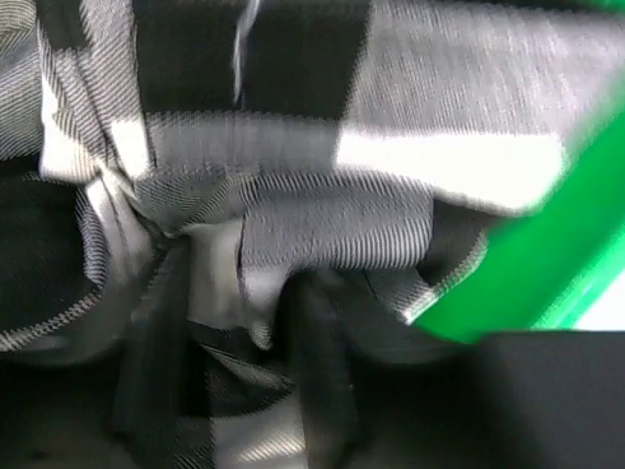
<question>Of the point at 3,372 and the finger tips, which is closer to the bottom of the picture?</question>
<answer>the point at 3,372</answer>
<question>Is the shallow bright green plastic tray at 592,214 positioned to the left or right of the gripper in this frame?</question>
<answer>right</answer>
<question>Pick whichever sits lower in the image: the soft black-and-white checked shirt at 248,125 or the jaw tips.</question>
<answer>the jaw tips</answer>
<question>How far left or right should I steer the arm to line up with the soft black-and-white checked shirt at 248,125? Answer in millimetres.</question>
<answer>3 millimeters to the right</answer>
